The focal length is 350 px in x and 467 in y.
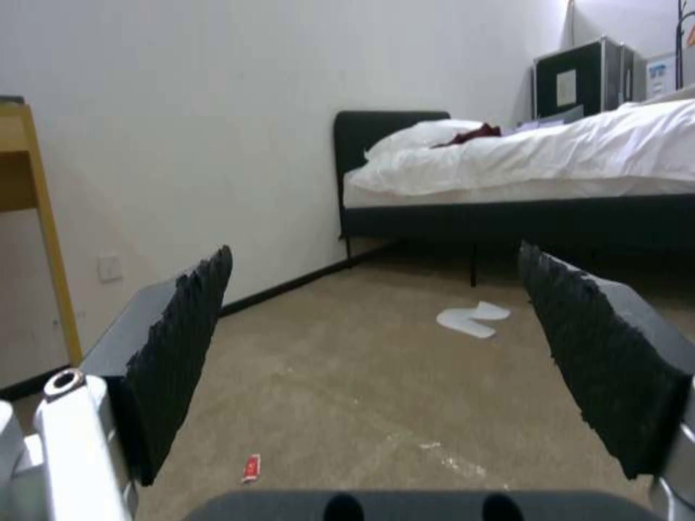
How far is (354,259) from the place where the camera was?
2.602 meters

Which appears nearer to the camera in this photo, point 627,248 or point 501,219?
point 627,248

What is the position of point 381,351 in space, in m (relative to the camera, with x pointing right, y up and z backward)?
(0.129, -0.258, -1.346)

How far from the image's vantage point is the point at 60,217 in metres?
1.520

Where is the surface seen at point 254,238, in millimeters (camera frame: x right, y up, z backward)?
(-548, 97, -2098)

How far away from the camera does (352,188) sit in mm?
2389

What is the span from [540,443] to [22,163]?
169.2cm

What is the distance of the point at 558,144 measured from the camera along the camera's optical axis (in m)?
1.443

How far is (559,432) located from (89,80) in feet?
6.626

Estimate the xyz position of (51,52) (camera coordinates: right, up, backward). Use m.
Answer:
(-1.239, 0.653, -1.480)

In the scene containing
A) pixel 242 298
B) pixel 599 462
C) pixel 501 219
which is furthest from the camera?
pixel 242 298

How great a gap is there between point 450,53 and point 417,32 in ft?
1.562

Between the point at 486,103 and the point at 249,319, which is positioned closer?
the point at 249,319

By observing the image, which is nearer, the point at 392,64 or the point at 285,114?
the point at 285,114

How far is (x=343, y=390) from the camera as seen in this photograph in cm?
114.1

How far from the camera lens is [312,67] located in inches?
91.88

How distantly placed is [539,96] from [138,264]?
4.701 metres

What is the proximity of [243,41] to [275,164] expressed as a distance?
54.3 centimetres

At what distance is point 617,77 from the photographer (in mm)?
4266

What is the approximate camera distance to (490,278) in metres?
1.850

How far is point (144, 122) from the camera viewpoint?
5.620 ft

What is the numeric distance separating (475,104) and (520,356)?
2.934 meters

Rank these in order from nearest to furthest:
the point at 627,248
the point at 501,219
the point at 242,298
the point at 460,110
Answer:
the point at 627,248, the point at 501,219, the point at 242,298, the point at 460,110
